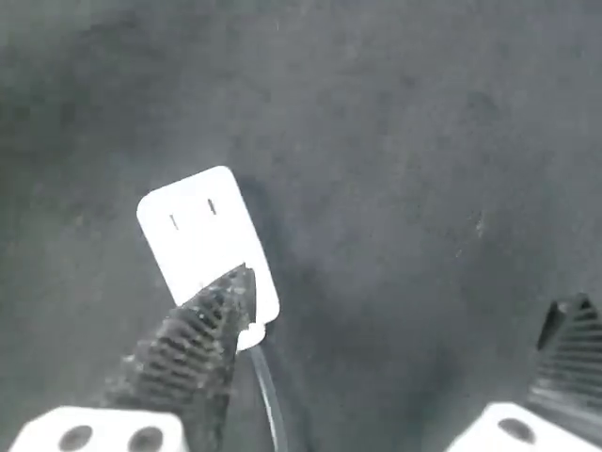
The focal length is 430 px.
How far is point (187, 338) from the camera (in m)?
0.095
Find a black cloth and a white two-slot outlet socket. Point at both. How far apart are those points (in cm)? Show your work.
Black cloth: pixel (422, 140), depth ≈ 15.9 cm
White two-slot outlet socket: pixel (202, 231), depth ≈ 14.8 cm
Offset in the image plane ≈ 8.6 cm
Depth offset = 15.9 - 14.8 = 1.1 cm
Straight-line distance = √(offset in the image plane² + depth offset²) = √(8.6² + 1.1²) = 8.7 cm
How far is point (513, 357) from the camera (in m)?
0.173
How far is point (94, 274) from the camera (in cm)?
14.5
